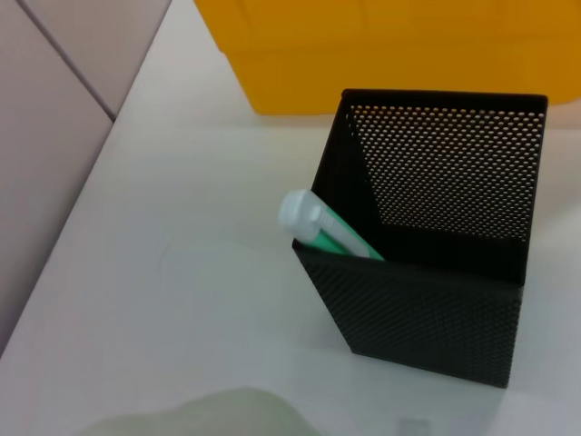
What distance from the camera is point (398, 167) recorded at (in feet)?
0.824

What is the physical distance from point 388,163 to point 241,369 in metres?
0.132

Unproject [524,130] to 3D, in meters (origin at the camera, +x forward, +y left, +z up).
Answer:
(0.208, -0.089, 0.034)

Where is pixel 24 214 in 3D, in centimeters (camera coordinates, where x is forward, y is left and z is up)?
(34.7, 16.1, 0.4)

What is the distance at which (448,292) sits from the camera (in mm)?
178

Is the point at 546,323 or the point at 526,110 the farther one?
the point at 546,323

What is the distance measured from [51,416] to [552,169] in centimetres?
30.6

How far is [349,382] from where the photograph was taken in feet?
0.896

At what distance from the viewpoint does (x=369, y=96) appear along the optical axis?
0.220 m

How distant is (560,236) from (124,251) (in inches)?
9.96

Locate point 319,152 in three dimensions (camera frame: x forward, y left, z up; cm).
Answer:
(35.3, -2.2, 4.4)

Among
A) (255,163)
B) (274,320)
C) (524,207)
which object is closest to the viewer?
(524,207)

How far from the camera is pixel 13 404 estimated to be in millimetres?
321

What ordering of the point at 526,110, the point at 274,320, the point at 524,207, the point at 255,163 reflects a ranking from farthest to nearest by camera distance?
the point at 255,163
the point at 274,320
the point at 524,207
the point at 526,110

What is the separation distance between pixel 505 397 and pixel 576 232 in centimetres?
9.2

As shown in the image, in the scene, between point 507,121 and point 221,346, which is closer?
point 507,121

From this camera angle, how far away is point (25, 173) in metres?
0.343

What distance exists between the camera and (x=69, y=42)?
36.5cm

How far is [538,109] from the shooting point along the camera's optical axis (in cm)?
19.5

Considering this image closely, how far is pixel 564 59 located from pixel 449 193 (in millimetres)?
98

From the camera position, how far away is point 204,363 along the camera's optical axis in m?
0.300

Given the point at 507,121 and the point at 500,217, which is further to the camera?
the point at 500,217

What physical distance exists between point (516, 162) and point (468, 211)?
0.045m
